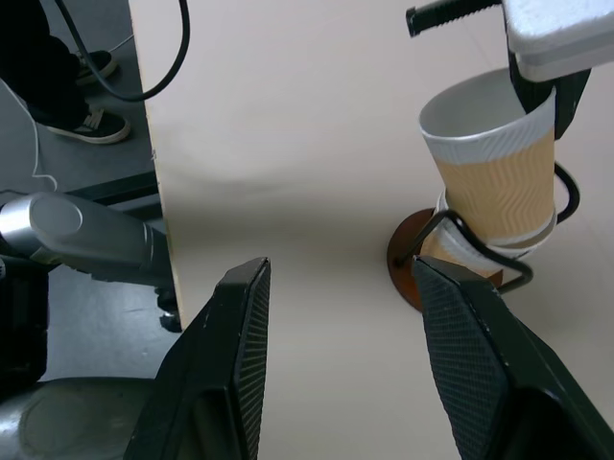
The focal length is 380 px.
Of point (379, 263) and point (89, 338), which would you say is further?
point (89, 338)

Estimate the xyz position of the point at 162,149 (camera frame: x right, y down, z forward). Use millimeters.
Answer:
(-139, -79, 382)

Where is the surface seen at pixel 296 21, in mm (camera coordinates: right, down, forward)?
(-4, -254, 464)

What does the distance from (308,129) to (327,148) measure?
1.17 inches

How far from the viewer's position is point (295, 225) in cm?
36.1

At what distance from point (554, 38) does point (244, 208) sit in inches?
11.07

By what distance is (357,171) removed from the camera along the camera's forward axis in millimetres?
390

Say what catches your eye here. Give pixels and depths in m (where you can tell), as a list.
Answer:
- wire cup holder (573,195)
- tilted paper cup (493,172): 0.201 m

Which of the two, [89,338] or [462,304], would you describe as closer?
[462,304]

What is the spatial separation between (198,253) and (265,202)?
0.08 metres

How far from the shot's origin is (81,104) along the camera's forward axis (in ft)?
3.88

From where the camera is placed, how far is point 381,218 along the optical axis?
14.59 inches

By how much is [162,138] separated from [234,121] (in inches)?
2.97

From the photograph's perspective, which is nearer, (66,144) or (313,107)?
(313,107)

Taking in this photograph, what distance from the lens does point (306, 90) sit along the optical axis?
0.42 metres

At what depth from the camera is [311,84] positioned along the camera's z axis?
42.8 centimetres

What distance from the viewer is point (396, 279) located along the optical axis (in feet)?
1.12

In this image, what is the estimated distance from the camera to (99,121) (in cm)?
123.8
